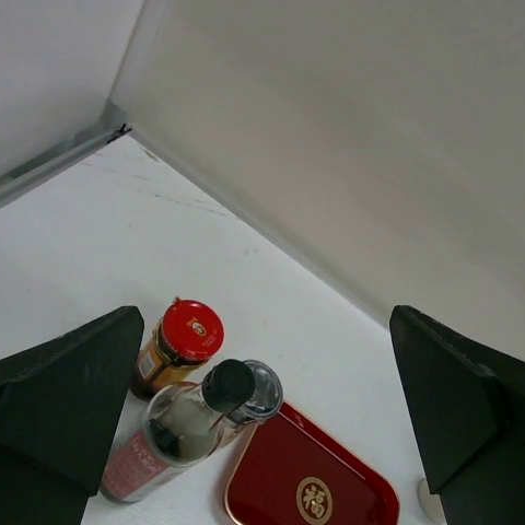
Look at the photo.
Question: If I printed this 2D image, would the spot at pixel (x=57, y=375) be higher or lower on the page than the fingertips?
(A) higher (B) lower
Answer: B

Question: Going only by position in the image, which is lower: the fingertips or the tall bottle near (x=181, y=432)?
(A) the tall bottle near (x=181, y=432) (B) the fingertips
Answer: A

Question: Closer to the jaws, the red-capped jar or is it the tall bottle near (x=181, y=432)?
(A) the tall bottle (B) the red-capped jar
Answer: A

